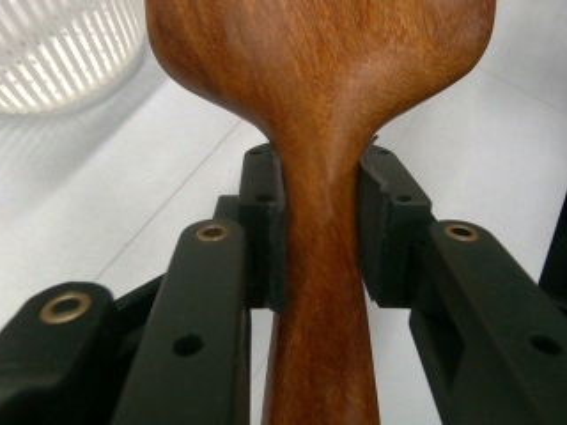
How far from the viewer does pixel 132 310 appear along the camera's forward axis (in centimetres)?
7.2

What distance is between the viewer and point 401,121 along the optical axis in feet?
0.845

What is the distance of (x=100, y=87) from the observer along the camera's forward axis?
0.235m

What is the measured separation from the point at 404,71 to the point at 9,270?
20.4cm

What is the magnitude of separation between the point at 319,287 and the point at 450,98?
23.6cm

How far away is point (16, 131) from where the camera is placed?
0.226 meters

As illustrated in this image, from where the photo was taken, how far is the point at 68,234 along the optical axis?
20.3 cm

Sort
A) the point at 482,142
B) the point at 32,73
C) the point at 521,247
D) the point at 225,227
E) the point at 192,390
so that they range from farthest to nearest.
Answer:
1. the point at 482,142
2. the point at 521,247
3. the point at 32,73
4. the point at 225,227
5. the point at 192,390

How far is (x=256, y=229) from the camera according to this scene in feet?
0.274

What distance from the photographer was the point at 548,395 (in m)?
0.045

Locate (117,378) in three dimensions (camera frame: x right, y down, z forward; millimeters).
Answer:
(-27, 28, 64)

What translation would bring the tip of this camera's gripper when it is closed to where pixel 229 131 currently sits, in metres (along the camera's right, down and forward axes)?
(-0.040, -0.046, 0.132)

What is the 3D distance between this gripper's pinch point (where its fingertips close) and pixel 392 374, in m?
0.126

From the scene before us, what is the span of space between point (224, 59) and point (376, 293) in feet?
0.205

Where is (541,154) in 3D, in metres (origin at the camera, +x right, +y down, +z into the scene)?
(0.176, -0.039, 0.257)

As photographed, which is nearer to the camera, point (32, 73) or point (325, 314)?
point (325, 314)

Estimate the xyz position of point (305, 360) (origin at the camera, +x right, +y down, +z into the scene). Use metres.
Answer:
(0.005, 0.032, 0.084)

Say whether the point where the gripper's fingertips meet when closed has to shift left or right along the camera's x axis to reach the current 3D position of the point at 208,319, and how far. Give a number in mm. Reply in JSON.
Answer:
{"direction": "left", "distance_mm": 18}

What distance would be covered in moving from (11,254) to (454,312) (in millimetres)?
213

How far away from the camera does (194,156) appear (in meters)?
0.230

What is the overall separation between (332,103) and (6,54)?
7.08 inches

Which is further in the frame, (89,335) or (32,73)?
(32,73)

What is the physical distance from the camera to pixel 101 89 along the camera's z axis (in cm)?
24.2

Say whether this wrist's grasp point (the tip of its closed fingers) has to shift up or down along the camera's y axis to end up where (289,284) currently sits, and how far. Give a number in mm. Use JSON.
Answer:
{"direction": "down", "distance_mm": 21}

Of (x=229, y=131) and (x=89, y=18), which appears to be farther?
(x=229, y=131)

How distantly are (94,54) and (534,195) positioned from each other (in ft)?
0.915

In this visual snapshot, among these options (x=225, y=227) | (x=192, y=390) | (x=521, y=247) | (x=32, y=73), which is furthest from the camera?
(x=521, y=247)
